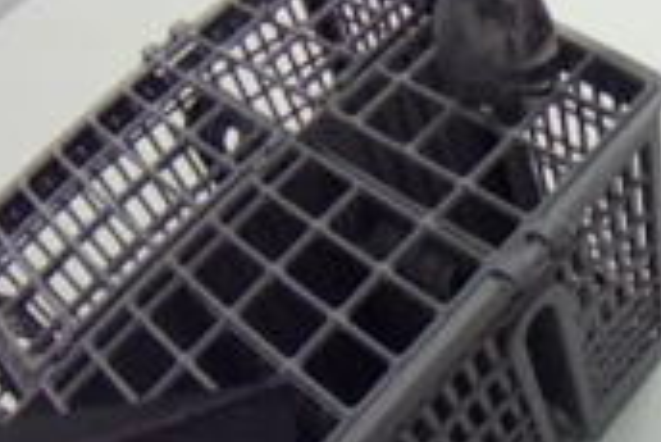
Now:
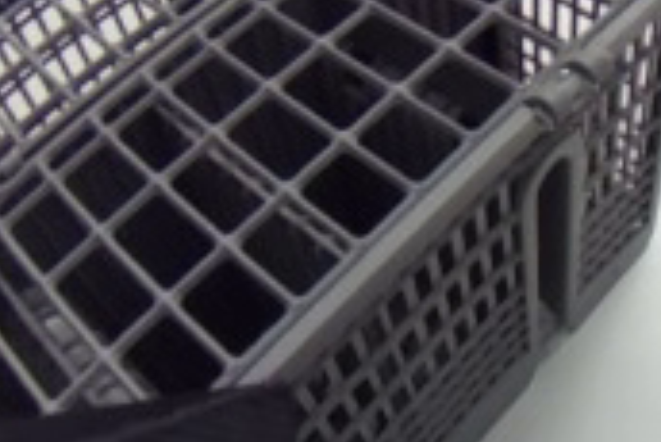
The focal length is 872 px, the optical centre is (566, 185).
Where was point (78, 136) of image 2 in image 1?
[117, 320]
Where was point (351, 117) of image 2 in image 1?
[346, 293]
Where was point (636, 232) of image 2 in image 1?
[651, 341]
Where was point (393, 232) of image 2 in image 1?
[383, 397]
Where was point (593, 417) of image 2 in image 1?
out of view
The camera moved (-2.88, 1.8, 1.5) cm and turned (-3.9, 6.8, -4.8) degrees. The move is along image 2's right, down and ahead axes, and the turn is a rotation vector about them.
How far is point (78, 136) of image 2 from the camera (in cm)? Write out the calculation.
Same point in image 1: (117, 320)
Lens distortion: too large to triangulate
Depth ≈ 15.6 cm
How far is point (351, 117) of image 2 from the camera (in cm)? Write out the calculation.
Same point in image 1: (346, 293)
Lens distortion: small
Without the rotation = (346, 293) rotated by (3.9, -6.8, 4.8) degrees = (227, 212)
Disparity in x = 227 − 351 = -124 px
Pixels from centre = 227 − 566 = -339 px
Depth = (focal length × move right − pixels from centre × move ahead) / disparity = (872 × (-2.88) − (-339) × 1.5) / (-124) = (-2511.36 − (-508.5)) / (-124) = -2002.86 / (-124) = 16.2 cm
